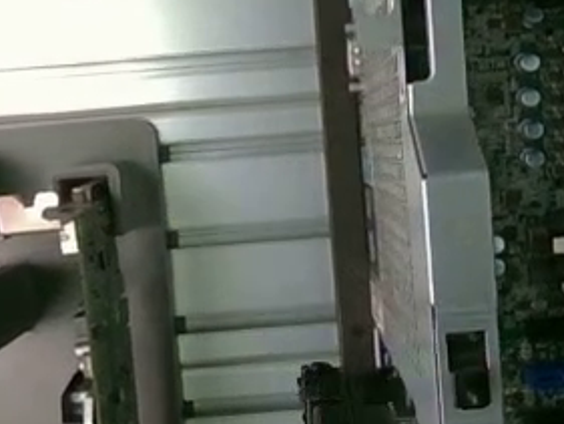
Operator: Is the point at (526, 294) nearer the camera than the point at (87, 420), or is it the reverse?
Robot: point at (87, 420)
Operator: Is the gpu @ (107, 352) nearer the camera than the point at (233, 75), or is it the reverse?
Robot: gpu @ (107, 352)
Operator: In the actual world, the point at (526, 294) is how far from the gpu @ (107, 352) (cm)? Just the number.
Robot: 18.0
